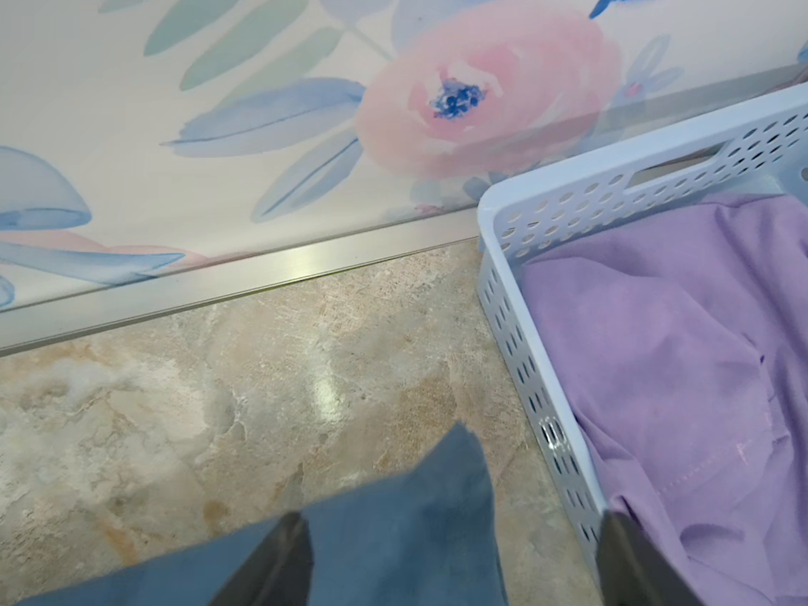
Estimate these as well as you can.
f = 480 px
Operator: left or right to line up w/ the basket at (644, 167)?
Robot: Right, judging by the image.
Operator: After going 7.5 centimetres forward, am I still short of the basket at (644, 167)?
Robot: yep
